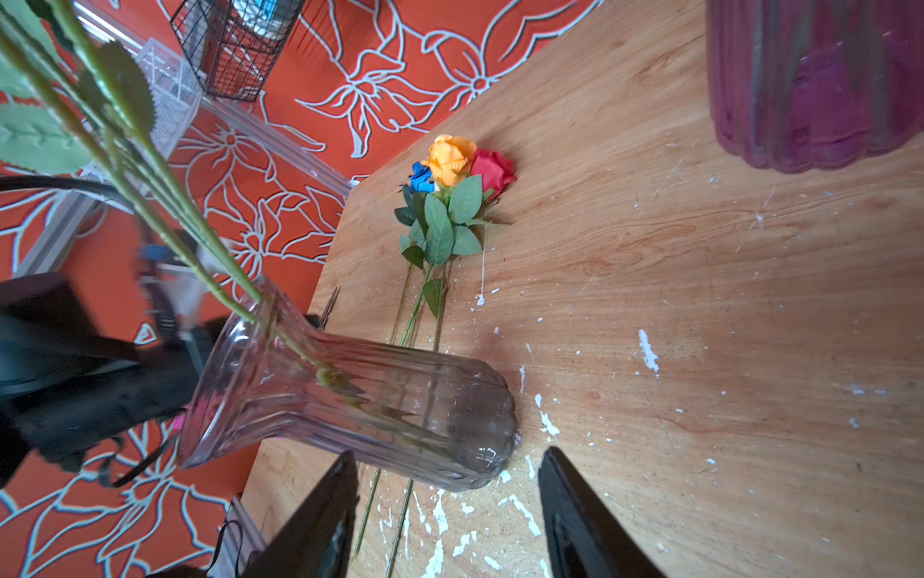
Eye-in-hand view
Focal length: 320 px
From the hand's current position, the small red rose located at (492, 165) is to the right.
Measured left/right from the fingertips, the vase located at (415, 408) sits 2.2 centimetres left.
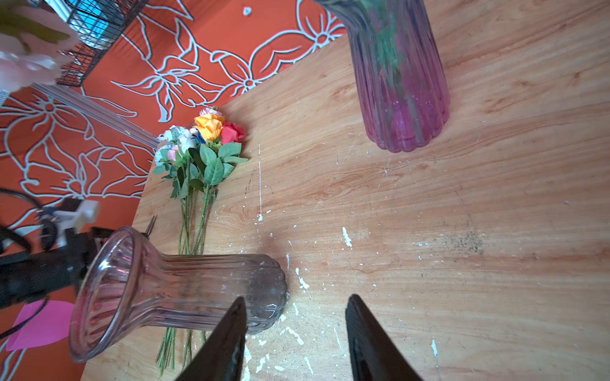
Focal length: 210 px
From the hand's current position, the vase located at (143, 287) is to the left.
